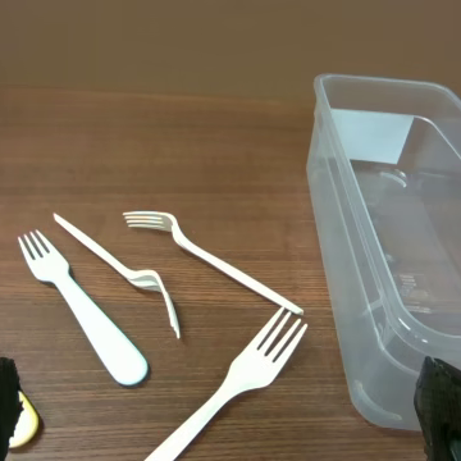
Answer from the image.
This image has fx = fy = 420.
**Question:** Is the white fork at (245, 372) on the gripper's right or left side?
**Answer:** Right.

**Question:** how far do I still have to push forward to be even with the white fork at (245, 372)
Answer in m.
**Answer:** Approx. 0.127 meters.

